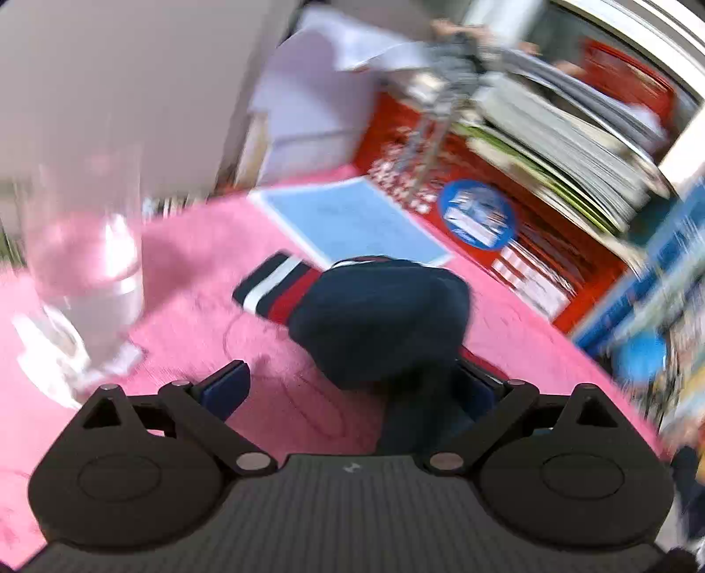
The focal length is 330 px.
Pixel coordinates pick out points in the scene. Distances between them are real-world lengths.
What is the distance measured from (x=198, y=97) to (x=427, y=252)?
10.84 inches

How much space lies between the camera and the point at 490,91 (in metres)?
0.29

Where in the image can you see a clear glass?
[84, 273]

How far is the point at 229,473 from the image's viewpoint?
0.186ft

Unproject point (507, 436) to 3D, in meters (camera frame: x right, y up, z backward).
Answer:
(0.038, -0.037, -0.068)

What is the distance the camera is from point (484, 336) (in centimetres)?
28.5

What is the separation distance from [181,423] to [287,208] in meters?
0.26

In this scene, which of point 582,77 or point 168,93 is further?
point 582,77

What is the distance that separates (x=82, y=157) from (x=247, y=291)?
0.535 ft

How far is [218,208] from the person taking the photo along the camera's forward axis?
0.868 feet

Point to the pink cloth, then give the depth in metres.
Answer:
[198, 318], 0.178 metres

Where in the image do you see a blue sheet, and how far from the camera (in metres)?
(353, 221), 0.338 metres

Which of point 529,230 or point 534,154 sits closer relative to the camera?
point 534,154

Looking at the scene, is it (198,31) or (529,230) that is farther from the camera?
(529,230)

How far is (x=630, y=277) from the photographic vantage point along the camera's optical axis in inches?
11.10

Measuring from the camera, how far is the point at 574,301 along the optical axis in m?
0.32

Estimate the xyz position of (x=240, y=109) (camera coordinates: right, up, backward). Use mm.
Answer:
(-102, 160, -258)

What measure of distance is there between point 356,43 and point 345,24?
37mm

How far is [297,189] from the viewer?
0.34 m

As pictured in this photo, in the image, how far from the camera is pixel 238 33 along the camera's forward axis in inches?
7.76
